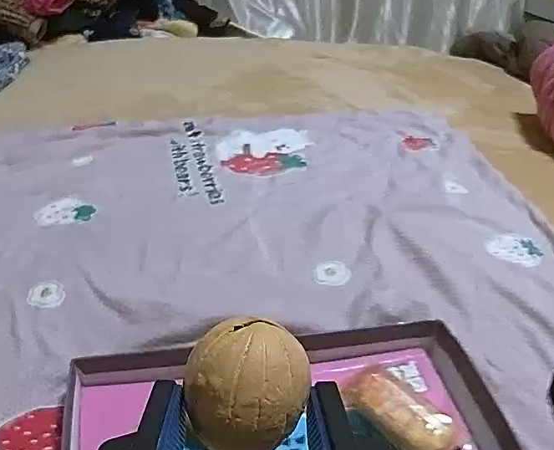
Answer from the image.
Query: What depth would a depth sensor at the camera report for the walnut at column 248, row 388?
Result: 0.106 m
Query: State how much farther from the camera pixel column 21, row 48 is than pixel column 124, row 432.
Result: 0.869 m
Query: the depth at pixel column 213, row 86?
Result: 1.055 m
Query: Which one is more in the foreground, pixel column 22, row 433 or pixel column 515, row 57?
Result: pixel column 22, row 433
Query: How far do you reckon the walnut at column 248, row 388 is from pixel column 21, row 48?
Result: 1.388 m
